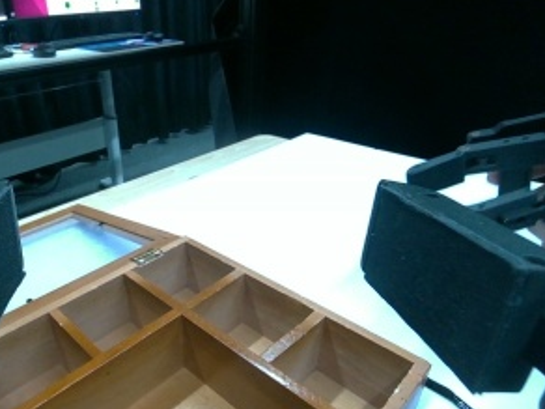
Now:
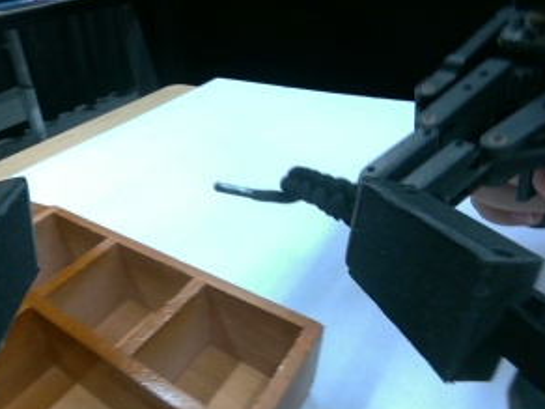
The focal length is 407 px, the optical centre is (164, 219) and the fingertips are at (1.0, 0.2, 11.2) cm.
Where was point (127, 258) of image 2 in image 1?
[252, 288]
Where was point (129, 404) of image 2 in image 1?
[257, 402]
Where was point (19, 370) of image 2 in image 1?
[163, 365]
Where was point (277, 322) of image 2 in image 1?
[388, 356]
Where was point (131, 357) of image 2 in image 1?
[269, 363]
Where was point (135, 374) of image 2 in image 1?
[274, 374]
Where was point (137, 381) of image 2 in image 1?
[275, 380]
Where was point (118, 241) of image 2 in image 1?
[246, 273]
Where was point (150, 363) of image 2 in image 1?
[282, 370]
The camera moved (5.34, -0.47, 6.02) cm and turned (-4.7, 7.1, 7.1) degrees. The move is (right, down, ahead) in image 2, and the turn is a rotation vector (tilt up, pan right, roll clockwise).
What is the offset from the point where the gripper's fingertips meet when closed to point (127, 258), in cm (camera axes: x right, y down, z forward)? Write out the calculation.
In image 1: (252, 288)
Lens distortion: small
Without the rotation = (252, 288) rotated by (4.7, -7.1, -7.1) degrees = (205, 245)
Disparity in x = 205 − 127 = 78 px
Pixels from centre = 205 − 164 = 41 px
Depth = (focal length × move right − pixels from centre × move ahead) / disparity = (407 × 5.34 − 41 × 6.02) / 78 = (2173.38 − 246.82) / 78 = 1926.56 / 78 = 24.7 cm
Right of the camera = (x − centre x) × depth / focal length = (127 − 164) × 24.7 / 407 = -2.2 cm
Down from the camera = (y − centre y) × depth / focal length = (258 − 219) × 24.7 / 407 = 2.4 cm
From the fingertips = (right, down, depth) − fingertips = (-2.2, 2.4, 24.7) − (1.0, 0.2, 11.2) = (-3.2, 2.2, 13.5) cm
Would the fingertips close on that exact spot? no
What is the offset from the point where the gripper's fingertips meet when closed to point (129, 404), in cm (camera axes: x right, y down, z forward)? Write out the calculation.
In image 1: (257, 402)
Lens distortion: small
Without the rotation = (257, 402) rotated by (4.7, -7.1, -7.1) degrees = (222, 351)
Disparity in x = 222 − 129 = 93 px
Pixels from centre = 222 − 164 = 58 px
Depth = (focal length × move right − pixels from centre × move ahead) / disparity = (407 × 5.34 − 58 × 6.02) / 93 = (2173.38 − 349.16) / 93 = 1824.22 / 93 = 19.6 cm
Right of the camera = (x − centre x) × depth / focal length = (129 − 164) × 19.6 / 407 = -1.7 cm
Down from the camera = (y − centre y) × depth / focal length = (404 − 219) × 19.6 / 407 = 8.9 cm
From the fingertips = (right, down, depth) − fingertips = (-1.7, 8.9, 19.6) − (1.0, 0.2, 11.2) = (-2.7, 8.7, 8.4) cm
Would the fingertips close on that exact spot? no
